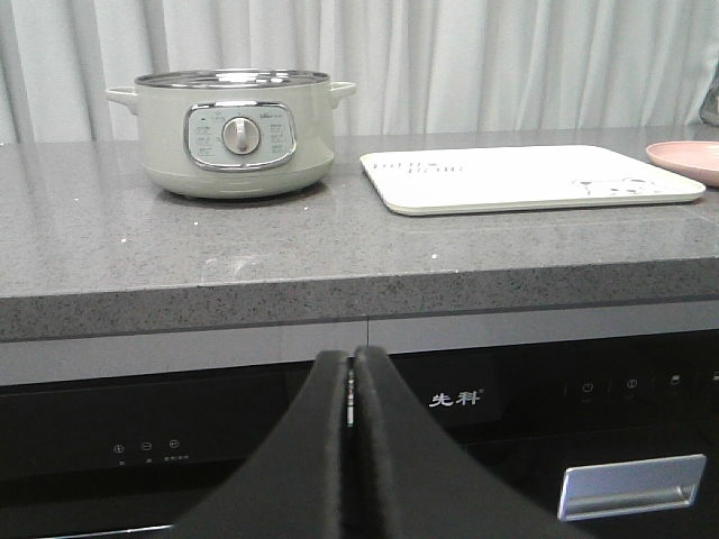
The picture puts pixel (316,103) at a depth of 653 mm.
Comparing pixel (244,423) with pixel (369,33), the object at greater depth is pixel (369,33).
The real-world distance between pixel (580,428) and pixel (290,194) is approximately 412 mm.
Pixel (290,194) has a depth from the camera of 696 mm.
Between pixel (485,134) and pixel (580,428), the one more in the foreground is pixel (580,428).
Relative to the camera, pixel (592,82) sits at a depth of 1087 mm.
